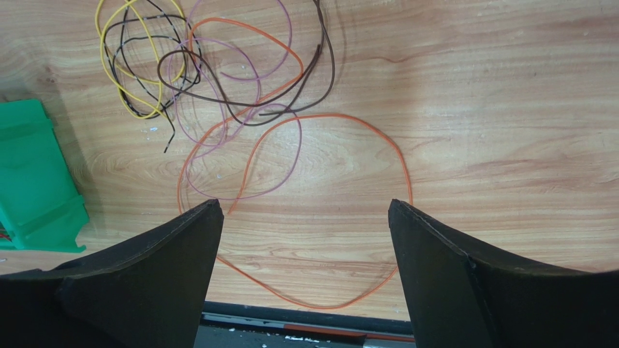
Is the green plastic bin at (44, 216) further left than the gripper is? yes
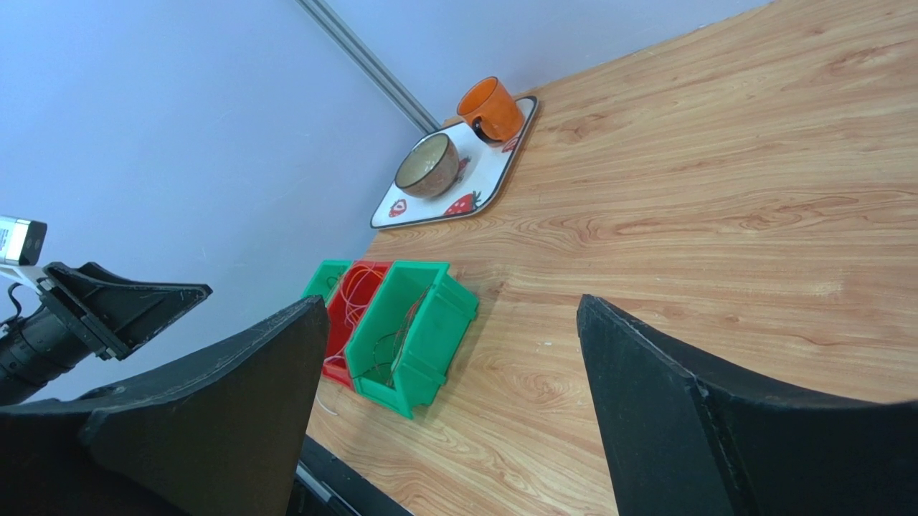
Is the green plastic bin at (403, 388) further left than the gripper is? yes
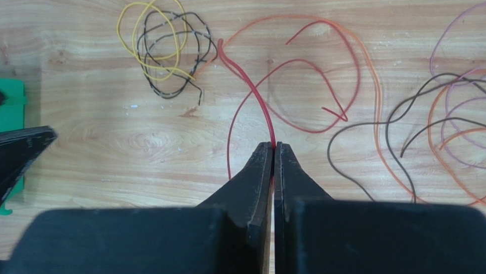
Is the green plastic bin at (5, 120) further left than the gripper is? yes
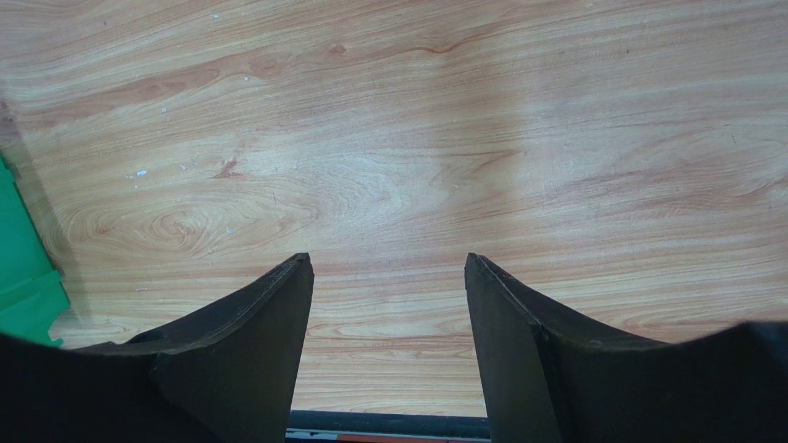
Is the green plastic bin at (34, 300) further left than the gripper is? yes
